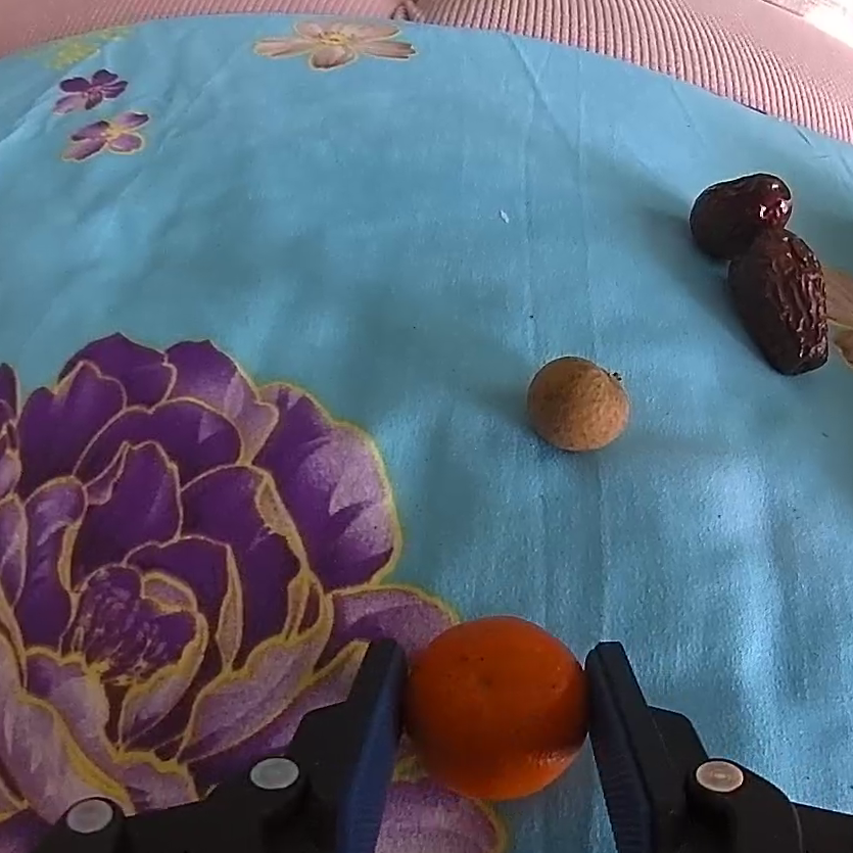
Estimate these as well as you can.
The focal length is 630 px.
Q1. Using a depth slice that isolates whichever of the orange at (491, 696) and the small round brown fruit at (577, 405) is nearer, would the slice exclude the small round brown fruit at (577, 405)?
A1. Yes.

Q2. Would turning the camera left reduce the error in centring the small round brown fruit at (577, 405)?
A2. No.

